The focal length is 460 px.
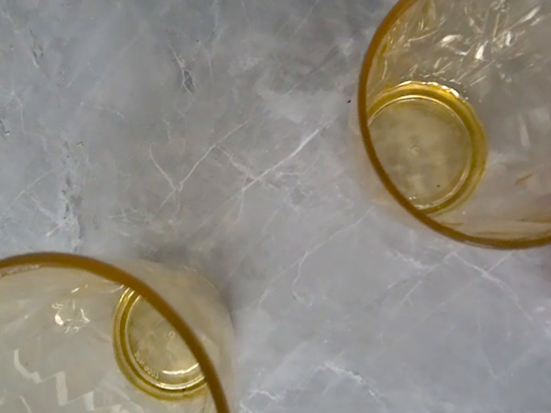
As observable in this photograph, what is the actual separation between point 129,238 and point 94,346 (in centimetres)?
5.6

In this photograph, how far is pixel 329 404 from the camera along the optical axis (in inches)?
9.16

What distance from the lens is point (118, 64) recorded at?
240mm

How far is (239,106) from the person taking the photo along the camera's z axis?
0.24 metres

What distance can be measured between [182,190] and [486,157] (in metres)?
0.15

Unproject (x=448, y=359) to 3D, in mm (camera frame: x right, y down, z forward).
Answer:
(80, 68, 236)

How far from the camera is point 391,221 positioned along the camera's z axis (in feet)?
0.79

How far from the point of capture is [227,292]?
23.5cm

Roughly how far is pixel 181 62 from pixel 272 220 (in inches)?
3.62

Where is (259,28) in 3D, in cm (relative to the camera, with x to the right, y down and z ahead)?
(-0.9, -8.7, 24.3)

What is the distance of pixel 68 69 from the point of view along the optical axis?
240mm

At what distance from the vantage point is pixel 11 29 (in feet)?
0.79

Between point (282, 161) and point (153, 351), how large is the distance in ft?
0.37

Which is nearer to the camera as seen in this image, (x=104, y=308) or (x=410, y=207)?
(x=410, y=207)

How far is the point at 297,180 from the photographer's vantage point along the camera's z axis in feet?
0.79

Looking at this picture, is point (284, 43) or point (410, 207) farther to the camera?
point (284, 43)

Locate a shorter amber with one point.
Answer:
(506, 104)
